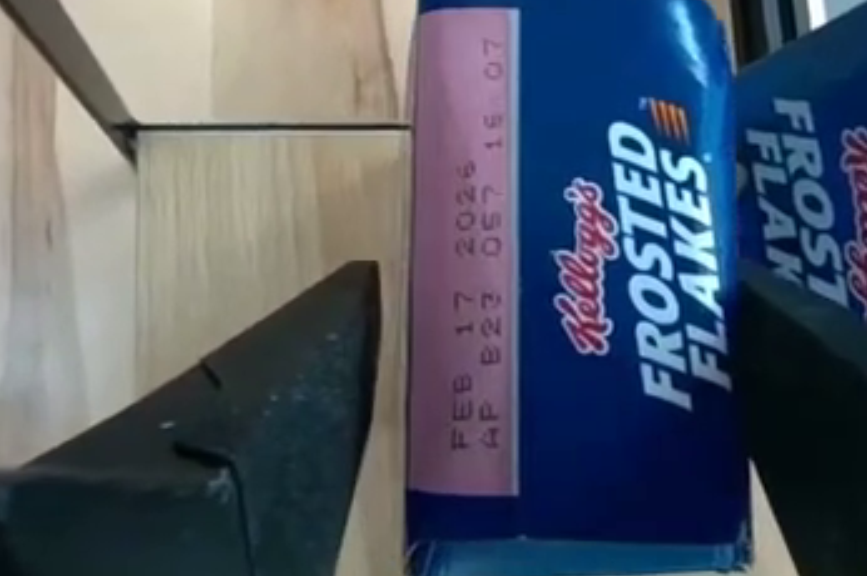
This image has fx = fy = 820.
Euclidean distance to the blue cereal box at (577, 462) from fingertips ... 2.5 cm
